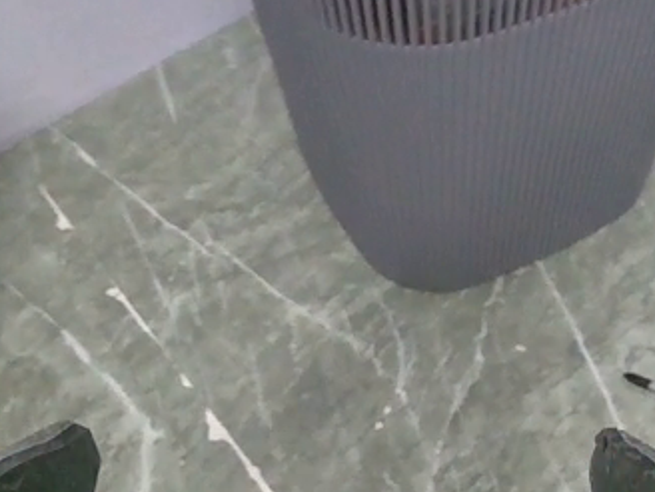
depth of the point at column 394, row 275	20 inches
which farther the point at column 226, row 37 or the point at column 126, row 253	The point at column 226, row 37
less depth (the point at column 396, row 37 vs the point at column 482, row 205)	The point at column 396, row 37
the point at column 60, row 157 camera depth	25 inches
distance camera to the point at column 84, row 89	26 inches
